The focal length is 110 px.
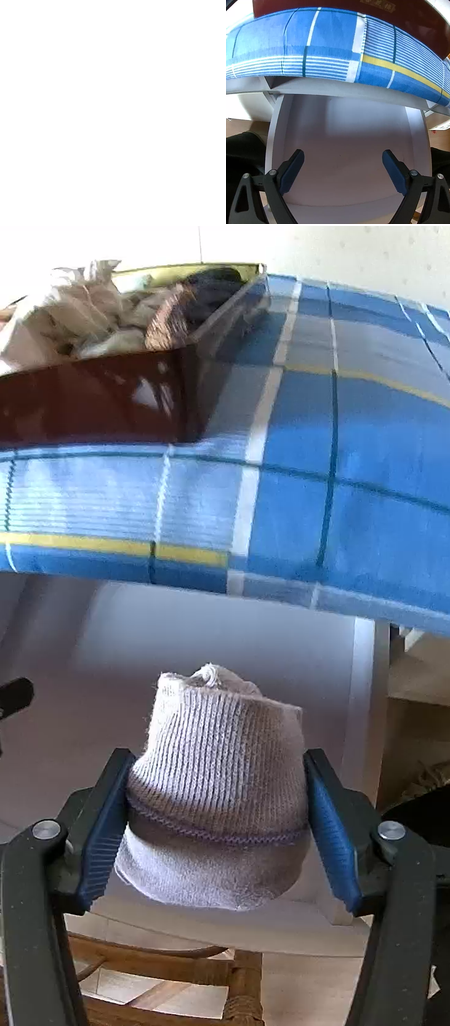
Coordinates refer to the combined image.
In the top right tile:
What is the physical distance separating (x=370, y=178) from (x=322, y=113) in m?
0.231

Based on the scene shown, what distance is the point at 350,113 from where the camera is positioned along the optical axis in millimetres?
319

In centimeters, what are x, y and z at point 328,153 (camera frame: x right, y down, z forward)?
(-2.4, 10.6, 25.8)

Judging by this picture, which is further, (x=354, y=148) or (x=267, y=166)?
(x=354, y=148)

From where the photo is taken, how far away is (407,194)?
4.0 cm

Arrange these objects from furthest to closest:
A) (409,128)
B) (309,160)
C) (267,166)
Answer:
(409,128)
(309,160)
(267,166)

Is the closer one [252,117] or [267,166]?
[267,166]

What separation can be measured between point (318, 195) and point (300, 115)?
0.721 feet

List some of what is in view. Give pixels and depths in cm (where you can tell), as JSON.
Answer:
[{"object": "plaid cloth", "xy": [330, 34]}, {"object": "bare drawer floor", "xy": [343, 129], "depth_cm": 29.5}]

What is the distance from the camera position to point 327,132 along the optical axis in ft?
0.928

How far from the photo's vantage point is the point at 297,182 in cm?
21.3

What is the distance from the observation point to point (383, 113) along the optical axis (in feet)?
1.122

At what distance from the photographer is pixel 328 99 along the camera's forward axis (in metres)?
0.331

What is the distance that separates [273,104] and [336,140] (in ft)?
0.648

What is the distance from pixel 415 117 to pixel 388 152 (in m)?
0.325

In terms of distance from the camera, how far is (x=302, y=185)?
21.1 centimetres

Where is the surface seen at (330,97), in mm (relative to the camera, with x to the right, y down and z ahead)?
(-25, -47, 334)

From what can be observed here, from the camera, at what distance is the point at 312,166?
23.6 cm
